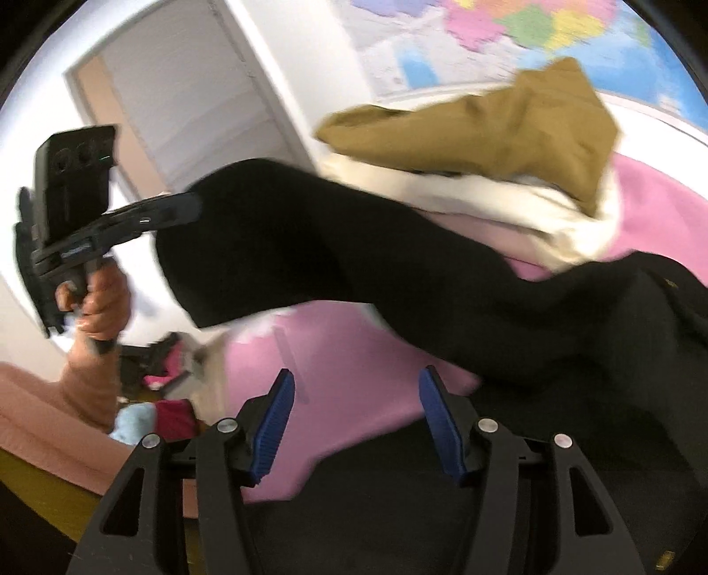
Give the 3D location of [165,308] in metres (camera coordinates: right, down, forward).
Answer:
(-1.111, 0.029, 1.314)

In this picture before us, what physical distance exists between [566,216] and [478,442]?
19.3cm

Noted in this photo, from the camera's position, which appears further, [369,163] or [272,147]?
[272,147]

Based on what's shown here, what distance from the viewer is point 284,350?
28.4 cm

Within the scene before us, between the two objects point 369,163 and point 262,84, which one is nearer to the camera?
point 369,163

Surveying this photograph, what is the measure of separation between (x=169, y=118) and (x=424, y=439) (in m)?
1.413

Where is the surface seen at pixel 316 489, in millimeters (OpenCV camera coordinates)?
(-26, 120, 145)

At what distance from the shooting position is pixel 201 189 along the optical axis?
0.147 metres

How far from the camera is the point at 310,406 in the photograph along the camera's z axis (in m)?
0.213

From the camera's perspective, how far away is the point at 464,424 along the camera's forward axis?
0.074 m

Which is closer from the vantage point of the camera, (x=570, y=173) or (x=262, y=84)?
(x=570, y=173)

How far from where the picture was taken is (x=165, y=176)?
3.037ft

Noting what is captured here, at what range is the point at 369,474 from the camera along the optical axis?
0.140 metres

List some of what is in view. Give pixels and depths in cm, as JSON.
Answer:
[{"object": "bedspread", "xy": [344, 354], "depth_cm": 24.2}, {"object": "door", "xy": [186, 101], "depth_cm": 78.0}]

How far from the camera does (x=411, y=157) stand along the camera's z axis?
9.40 inches

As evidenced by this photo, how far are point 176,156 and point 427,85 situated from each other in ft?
3.608

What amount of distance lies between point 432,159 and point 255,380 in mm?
279

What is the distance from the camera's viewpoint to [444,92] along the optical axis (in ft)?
1.219
